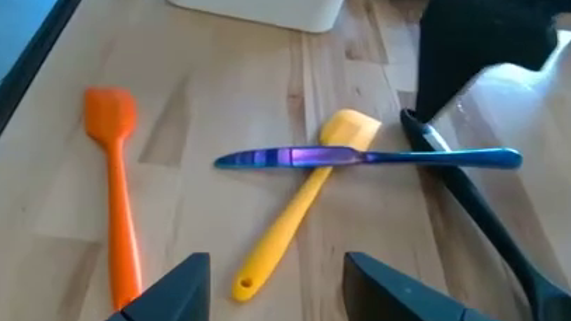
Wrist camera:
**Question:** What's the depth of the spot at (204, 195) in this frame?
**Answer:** Close to 0.309 m.

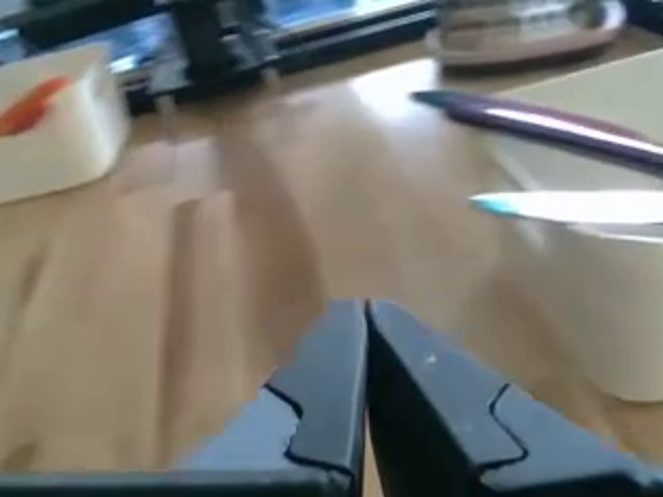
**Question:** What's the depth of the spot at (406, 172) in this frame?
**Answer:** Close to 0.460 m.

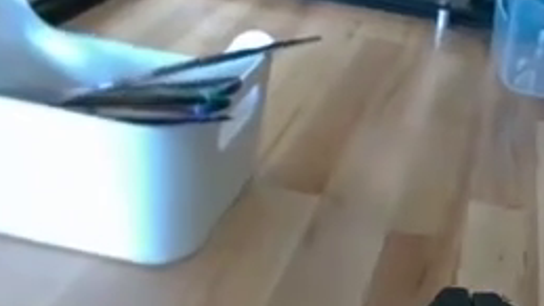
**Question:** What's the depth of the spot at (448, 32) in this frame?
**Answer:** Close to 0.627 m.

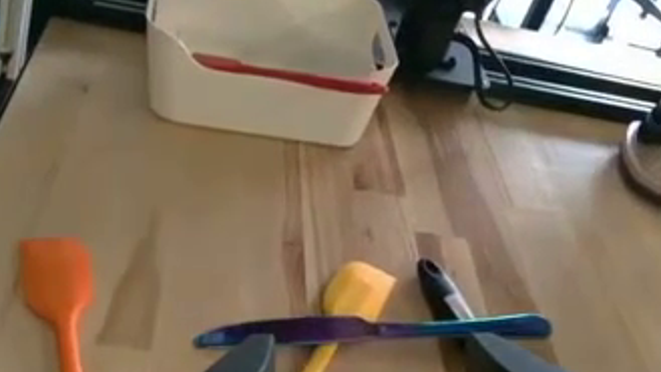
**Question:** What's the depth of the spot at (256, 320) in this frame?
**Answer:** Close to 0.400 m.

